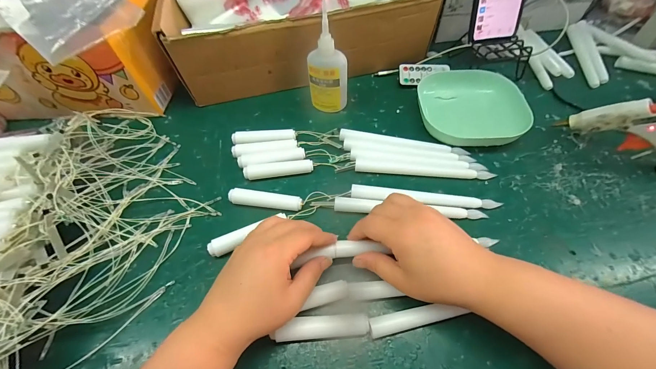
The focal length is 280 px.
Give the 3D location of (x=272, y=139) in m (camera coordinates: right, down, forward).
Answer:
(-0.079, -0.064, 0.394)

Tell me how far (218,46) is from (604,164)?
536 millimetres

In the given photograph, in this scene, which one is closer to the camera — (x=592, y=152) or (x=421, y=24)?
(x=592, y=152)

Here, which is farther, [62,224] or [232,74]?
[232,74]

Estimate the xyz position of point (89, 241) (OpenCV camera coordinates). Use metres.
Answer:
(-0.270, 0.064, 0.312)

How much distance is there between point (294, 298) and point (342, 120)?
0.28 metres

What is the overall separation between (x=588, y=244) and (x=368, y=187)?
0.24 m

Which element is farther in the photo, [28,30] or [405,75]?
[405,75]

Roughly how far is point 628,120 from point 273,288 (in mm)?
441

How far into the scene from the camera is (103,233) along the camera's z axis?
0.32m

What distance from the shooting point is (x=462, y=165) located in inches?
13.94

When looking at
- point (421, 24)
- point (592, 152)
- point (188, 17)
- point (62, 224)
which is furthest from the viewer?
point (188, 17)

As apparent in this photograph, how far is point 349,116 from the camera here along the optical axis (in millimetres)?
430

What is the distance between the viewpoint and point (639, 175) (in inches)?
13.61

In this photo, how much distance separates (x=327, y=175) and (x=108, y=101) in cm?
37.4

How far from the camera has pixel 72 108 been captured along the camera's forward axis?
17.59 inches

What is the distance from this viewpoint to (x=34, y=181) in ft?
1.06

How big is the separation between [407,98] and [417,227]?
0.914 feet

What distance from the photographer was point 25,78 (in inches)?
15.71

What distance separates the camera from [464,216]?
0.32m

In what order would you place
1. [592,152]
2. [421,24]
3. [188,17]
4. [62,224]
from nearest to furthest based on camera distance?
[62,224] → [592,152] → [421,24] → [188,17]

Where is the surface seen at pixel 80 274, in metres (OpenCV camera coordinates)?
(-0.256, 0.093, 0.285)

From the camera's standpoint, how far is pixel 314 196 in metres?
0.34
